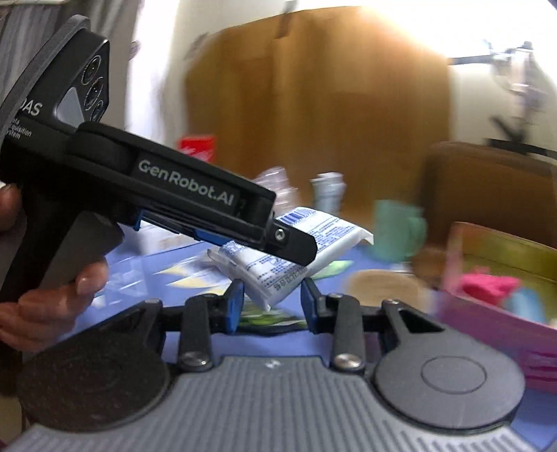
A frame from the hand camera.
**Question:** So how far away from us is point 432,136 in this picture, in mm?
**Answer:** 420

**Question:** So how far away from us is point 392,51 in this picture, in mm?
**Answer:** 410

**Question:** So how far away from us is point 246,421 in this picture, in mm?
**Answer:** 38

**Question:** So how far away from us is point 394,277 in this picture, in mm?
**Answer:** 231

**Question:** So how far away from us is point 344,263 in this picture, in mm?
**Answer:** 372

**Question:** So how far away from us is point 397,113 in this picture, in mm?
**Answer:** 449

